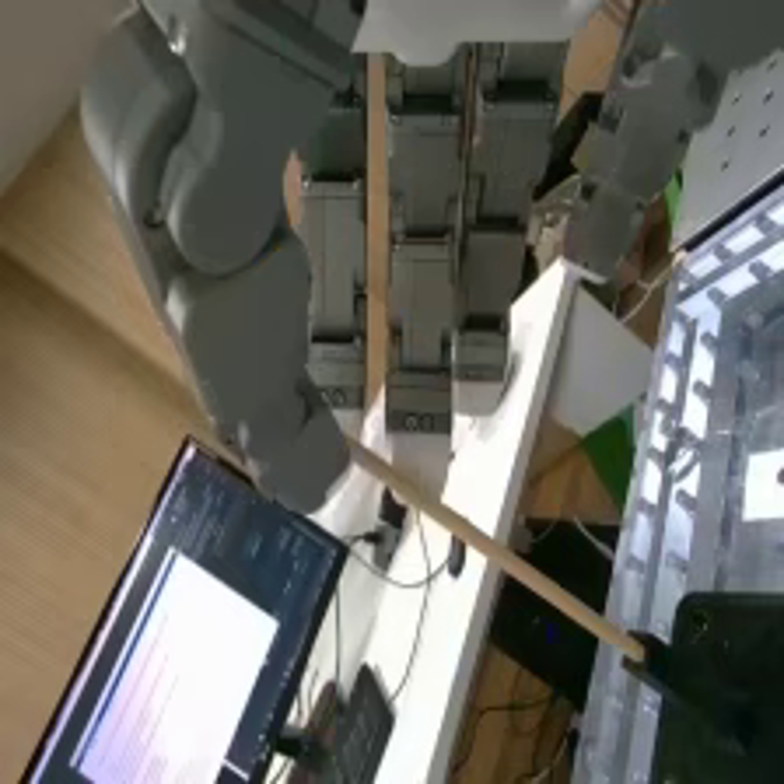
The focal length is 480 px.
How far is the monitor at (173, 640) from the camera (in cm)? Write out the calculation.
Actual size: about 32.1 cm
Edges: (107, 609), (290, 697)
Apparent size = sqrt((290 - 107)^2 + (697 - 609)^2) = 203 px
Depth = focal length * actual size / apparent size = 480 * 32.1 / 203 = 75.9 cm
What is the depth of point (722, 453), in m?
0.230
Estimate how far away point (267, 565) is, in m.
0.820
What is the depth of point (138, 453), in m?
2.378
